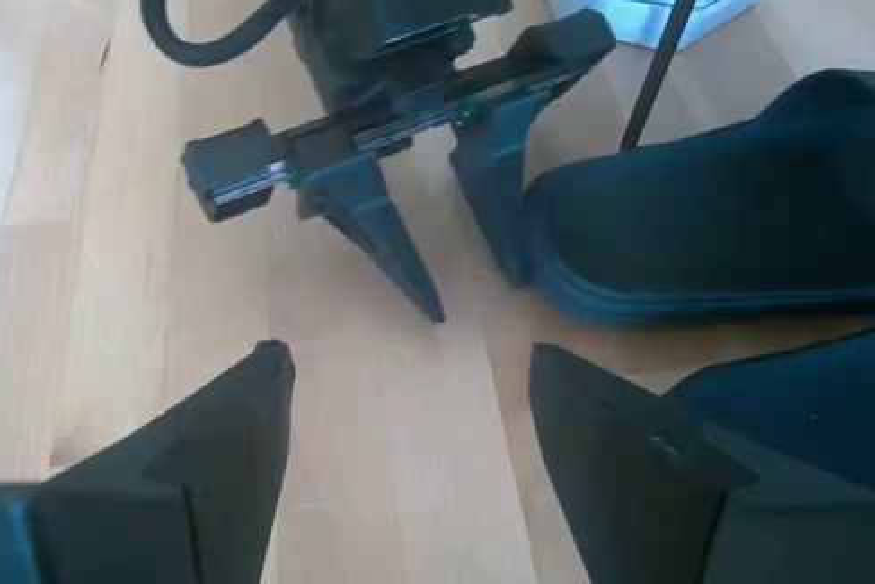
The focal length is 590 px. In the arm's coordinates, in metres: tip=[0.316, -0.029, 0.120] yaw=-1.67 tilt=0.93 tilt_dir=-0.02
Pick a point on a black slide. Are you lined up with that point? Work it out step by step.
Black slide: at (755, 218)
Spot straight below the gripper: (421, 523)
Error right in the image ≈ 0.144 m
Error up in the image ≈ 0.111 m
Image right, in the arm's axes = (cos(yaw), sin(yaw)) = (cos(-1.67), sin(-1.67)) = (-0.099, -0.995)
Image up, in the arm's axes = (-sin(yaw), cos(yaw)) = (0.995, -0.099)
Move = error right × image right + error up × image up = 0.144 × (-0.099, -0.995) + 0.111 × (0.995, -0.099) = (0.096, -0.154) m
Goal = tip + move = (0.316, -0.029) + (0.096, -0.154) = (0.412, -0.183) m
Distance to move = √(0.096² + (-0.154)²) = 0.181 m
Lined up (within 0.02 m)? 0.181 ≥ 0.02, so no
